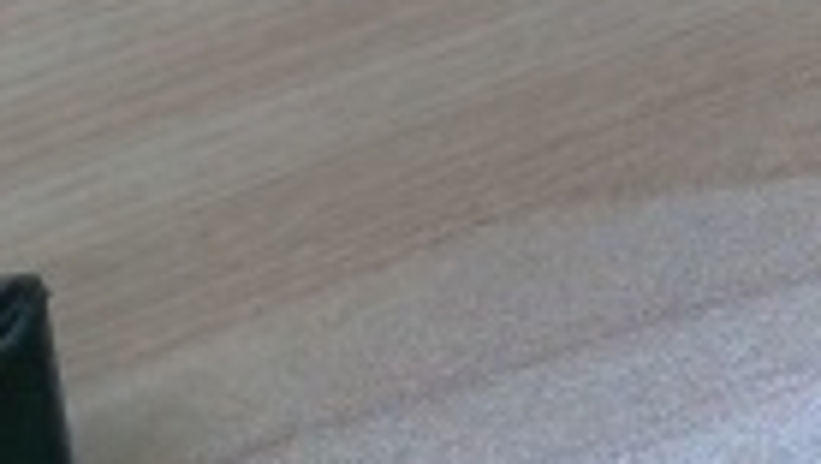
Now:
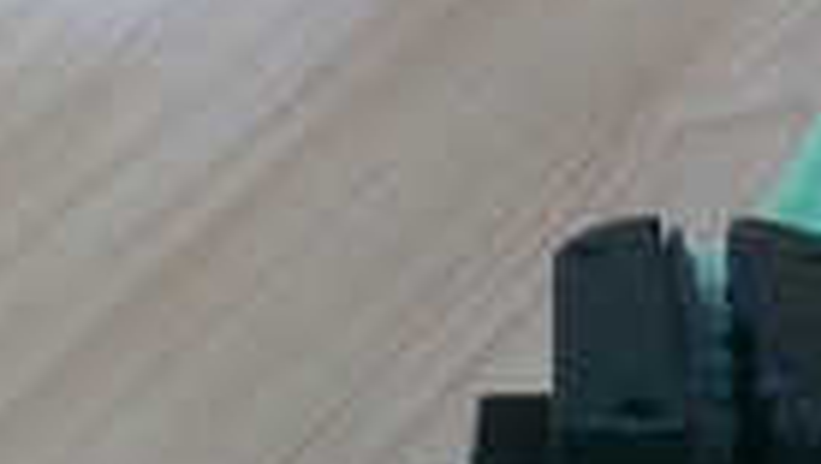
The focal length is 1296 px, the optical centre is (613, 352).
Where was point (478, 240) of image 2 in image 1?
out of view
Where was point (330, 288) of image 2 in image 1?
out of view
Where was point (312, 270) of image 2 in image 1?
out of view
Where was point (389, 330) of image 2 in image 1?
out of view
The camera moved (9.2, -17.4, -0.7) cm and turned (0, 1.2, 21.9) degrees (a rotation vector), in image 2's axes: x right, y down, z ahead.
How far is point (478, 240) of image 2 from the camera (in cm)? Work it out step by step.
Match in image 1: out of view, so can't triangulate
Depth by eye ≈ 17.9 cm
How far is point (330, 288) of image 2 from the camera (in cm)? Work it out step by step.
Match in image 1: out of view, so can't triangulate
Depth by eye ≈ 17.9 cm
